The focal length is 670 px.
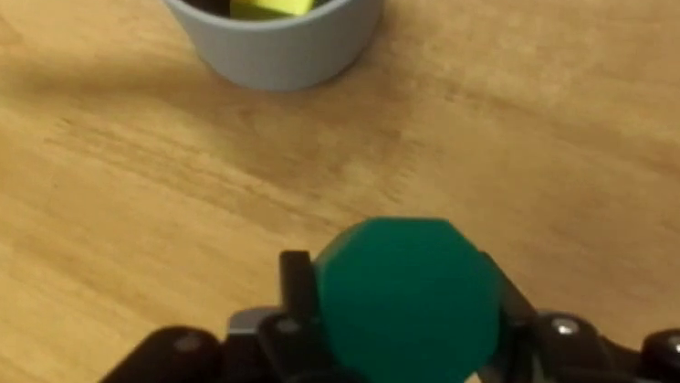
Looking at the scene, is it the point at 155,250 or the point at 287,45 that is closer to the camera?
the point at 287,45

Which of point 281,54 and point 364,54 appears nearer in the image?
point 281,54

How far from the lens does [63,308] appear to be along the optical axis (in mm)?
232

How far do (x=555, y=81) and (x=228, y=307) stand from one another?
14.3 centimetres

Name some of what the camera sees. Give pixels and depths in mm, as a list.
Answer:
- measuring cup (281, 54): 214 mm
- green block (410, 312): 141 mm

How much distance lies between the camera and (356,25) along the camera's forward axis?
0.721 ft

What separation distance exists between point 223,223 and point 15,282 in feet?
0.266

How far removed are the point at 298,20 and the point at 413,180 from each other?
0.076 meters

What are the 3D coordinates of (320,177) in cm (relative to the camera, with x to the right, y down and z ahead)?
(-0.7, -0.5, 24.5)

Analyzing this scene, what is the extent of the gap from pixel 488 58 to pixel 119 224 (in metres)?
0.150

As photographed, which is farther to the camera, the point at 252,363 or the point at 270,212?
the point at 270,212

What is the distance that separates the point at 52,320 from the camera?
0.231 meters

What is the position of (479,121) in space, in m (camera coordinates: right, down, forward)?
(0.050, -0.025, 0.250)

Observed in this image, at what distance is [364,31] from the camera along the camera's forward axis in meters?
0.233

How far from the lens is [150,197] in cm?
24.5

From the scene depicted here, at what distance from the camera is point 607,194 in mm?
241

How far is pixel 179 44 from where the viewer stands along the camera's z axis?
0.264 m

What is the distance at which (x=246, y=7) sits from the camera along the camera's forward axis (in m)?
0.235
